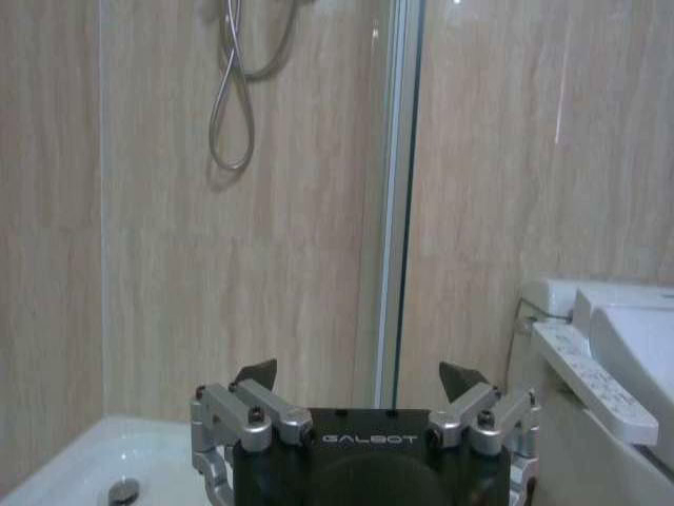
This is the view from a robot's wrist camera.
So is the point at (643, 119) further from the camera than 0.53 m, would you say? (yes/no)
Yes.
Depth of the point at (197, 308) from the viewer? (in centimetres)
Around 101.6 cm.
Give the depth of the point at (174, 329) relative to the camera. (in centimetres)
Around 102.2 cm.
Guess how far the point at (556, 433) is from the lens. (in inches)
Around 29.8 in.
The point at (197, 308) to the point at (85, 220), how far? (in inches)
Around 13.6 in.
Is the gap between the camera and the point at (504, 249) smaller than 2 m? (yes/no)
Yes.
